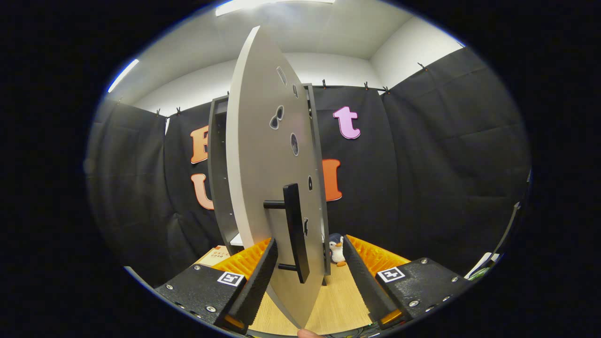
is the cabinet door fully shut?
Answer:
no, it's open
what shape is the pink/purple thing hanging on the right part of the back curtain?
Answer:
a lowercase letter t
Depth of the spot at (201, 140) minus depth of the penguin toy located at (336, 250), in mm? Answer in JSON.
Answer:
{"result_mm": 253}
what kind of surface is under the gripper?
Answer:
It's a light wood-look surface.
